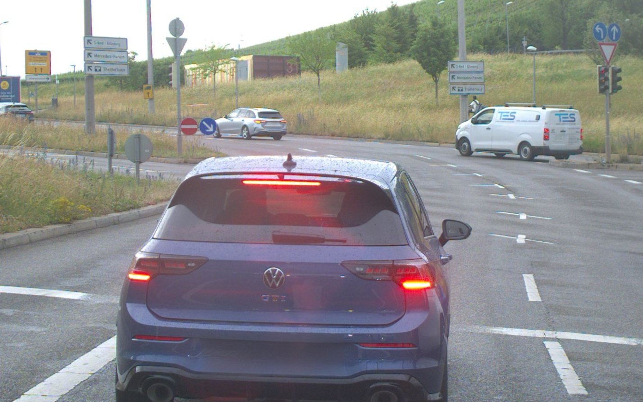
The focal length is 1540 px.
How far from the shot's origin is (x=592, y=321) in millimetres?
13875

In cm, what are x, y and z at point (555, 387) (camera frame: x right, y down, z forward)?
(152, 121, 1004)

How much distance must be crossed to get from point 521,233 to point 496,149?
30.9m

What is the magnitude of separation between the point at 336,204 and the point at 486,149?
48263 millimetres

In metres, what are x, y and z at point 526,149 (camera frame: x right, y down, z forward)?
(7.15, -1.78, 53.79)

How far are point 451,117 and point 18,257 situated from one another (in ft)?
188

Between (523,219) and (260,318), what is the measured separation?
67.1 ft

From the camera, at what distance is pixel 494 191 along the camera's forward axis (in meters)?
35.2

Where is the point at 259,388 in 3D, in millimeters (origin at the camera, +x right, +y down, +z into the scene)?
(-299, 906, 7489)

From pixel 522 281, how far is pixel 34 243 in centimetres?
649

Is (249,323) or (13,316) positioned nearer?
(249,323)

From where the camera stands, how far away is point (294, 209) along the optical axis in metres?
7.62

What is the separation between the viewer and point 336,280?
7495 mm

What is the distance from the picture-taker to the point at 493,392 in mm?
9822

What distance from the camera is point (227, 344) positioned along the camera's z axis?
24.6 feet

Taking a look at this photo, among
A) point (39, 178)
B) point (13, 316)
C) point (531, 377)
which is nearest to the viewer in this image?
point (531, 377)

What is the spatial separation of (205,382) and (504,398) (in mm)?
2613

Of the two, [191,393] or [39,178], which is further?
[39,178]

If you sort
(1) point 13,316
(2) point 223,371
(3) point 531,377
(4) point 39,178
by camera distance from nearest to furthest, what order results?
(2) point 223,371 → (3) point 531,377 → (1) point 13,316 → (4) point 39,178

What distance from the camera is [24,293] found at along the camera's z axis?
14798 millimetres

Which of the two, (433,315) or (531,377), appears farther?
(531,377)

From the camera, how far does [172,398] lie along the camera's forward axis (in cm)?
759

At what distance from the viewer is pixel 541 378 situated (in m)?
10.4
